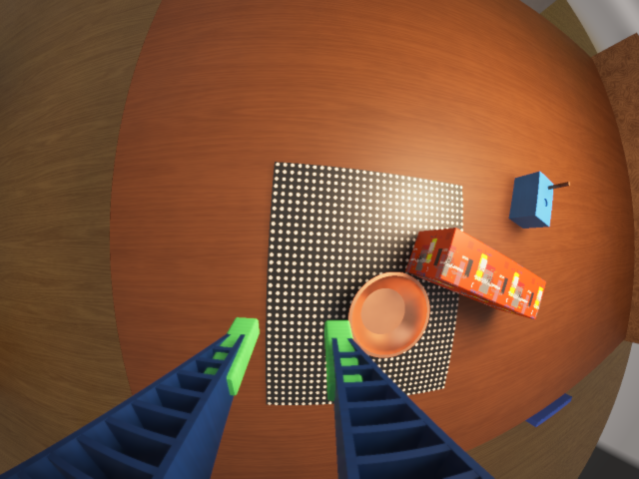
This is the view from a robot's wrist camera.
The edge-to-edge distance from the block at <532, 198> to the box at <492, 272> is 8.8 centimeters.
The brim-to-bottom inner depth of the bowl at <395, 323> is 2.4 centimeters.
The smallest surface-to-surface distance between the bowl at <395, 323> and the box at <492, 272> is 0.5 centimeters.
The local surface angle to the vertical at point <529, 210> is 0°.
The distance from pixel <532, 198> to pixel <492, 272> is 17.1 centimeters.
